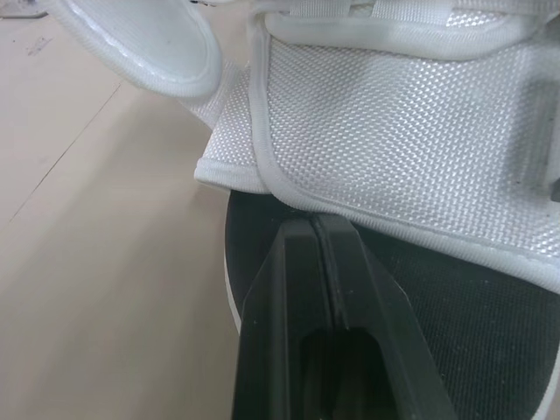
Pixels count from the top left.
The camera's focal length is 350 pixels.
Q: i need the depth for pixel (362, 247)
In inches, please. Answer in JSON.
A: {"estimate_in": 2.8}
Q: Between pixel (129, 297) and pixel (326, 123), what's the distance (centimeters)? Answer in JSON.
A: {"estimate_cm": 10.0}
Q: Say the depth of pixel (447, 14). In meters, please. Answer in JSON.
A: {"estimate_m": 0.091}
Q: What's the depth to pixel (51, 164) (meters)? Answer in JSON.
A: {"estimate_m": 0.198}
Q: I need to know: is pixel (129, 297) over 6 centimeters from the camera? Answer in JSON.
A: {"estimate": true}
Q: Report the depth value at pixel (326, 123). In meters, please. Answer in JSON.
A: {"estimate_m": 0.097}
